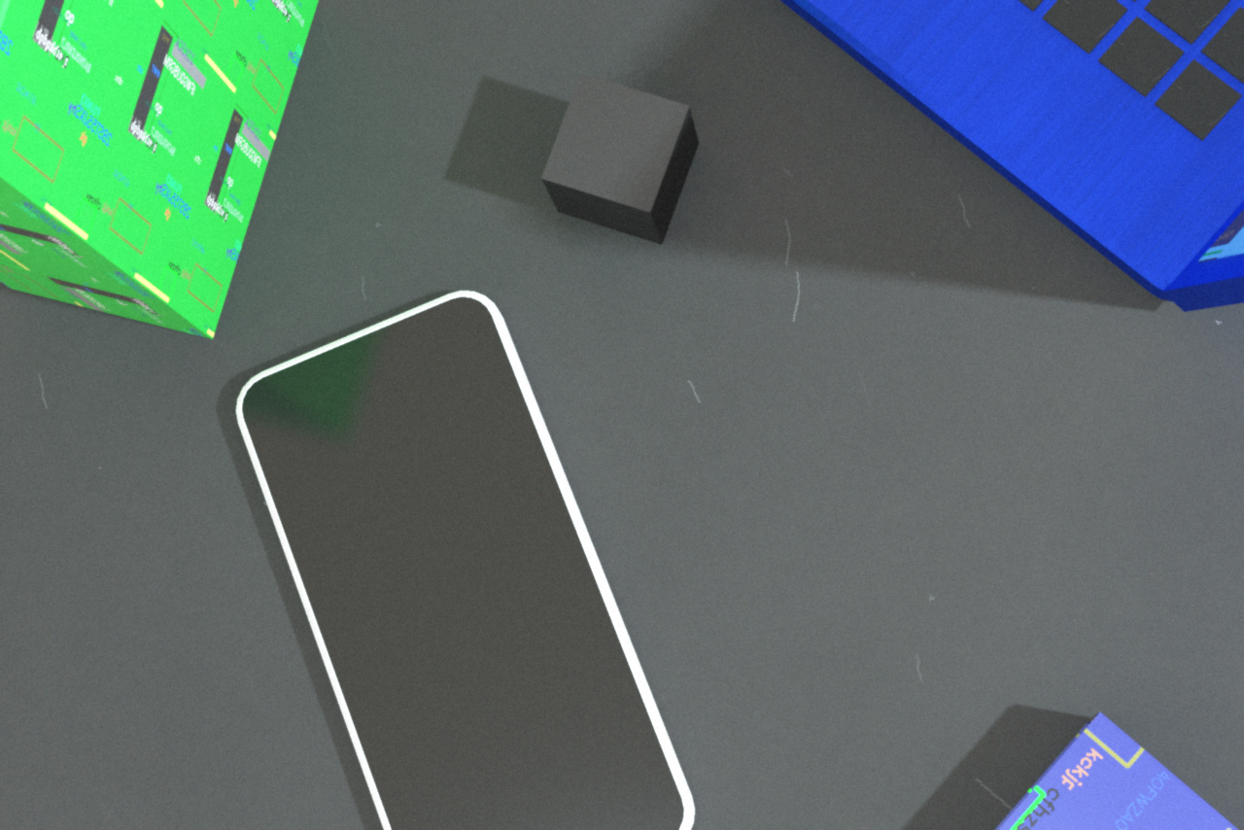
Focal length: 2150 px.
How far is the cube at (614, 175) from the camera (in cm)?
59.9
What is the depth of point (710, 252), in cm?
58.9
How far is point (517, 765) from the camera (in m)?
0.559
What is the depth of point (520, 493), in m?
0.573
